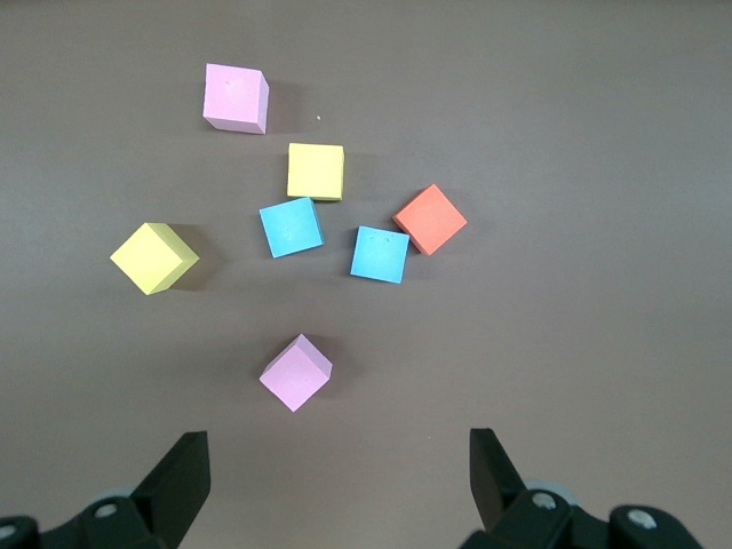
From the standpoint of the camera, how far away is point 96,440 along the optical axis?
0.595m

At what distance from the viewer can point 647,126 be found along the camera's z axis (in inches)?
22.54

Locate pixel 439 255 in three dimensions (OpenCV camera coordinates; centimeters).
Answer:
(9.3, -2.7, 58.3)

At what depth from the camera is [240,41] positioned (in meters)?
0.552

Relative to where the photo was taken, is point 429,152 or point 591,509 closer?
point 429,152

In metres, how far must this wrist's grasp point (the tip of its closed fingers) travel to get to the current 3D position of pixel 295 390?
0.388

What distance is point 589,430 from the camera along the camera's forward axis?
60.9cm

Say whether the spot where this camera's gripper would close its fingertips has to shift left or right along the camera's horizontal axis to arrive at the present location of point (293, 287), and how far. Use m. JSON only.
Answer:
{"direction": "left", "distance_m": 0.088}

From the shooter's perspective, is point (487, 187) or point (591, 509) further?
point (591, 509)

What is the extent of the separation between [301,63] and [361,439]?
1.641 ft

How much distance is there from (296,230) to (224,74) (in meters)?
0.194

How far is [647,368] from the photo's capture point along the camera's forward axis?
0.603 metres

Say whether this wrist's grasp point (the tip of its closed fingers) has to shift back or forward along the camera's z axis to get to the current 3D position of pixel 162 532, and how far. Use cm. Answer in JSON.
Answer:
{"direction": "back", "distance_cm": 4.8}

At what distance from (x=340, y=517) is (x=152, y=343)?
1.149ft

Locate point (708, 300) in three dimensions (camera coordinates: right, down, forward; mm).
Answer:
(462, 33, 596)

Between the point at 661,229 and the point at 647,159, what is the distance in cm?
9.4

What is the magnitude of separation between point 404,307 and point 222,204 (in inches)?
10.72

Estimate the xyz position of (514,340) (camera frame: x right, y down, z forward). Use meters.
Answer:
(0.196, 0.086, 0.595)

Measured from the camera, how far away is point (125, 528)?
9.5 cm

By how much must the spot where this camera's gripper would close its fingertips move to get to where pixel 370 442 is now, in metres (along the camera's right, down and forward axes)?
(0.012, 0.167, 0.440)

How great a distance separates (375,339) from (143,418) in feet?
1.088

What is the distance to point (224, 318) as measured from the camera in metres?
0.585

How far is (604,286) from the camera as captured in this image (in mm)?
591

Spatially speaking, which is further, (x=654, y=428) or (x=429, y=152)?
(x=654, y=428)

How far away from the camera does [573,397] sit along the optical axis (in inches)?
23.79
